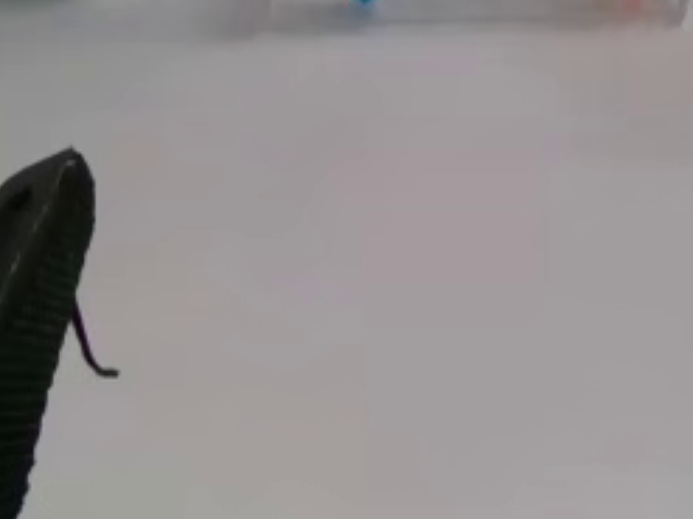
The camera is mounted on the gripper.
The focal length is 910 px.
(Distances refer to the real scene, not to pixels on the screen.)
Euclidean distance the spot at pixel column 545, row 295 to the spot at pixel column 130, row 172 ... 18.9 cm.
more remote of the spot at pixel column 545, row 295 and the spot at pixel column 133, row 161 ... The spot at pixel column 133, row 161.
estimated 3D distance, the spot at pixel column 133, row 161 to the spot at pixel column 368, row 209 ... 11.3 cm.
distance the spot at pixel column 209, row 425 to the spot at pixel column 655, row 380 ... 15.2 cm.
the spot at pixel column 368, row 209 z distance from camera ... 38.0 cm.
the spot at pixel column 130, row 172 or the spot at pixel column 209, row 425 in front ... The spot at pixel column 209, row 425.
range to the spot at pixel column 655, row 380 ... 31.1 cm.
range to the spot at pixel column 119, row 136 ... 42.5 cm.
